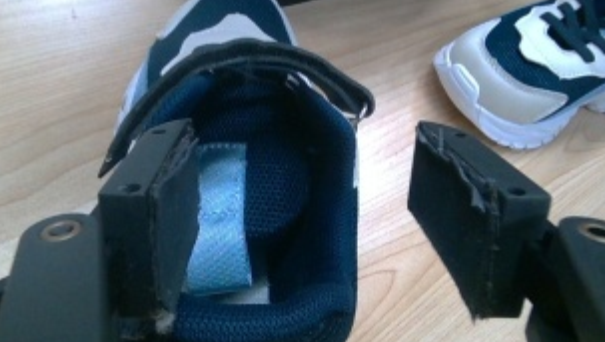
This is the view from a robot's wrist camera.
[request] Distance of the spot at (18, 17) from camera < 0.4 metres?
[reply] Yes
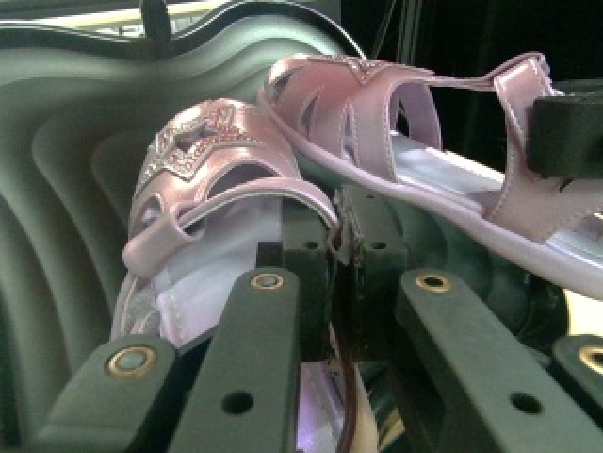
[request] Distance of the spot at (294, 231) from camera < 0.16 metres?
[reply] Yes
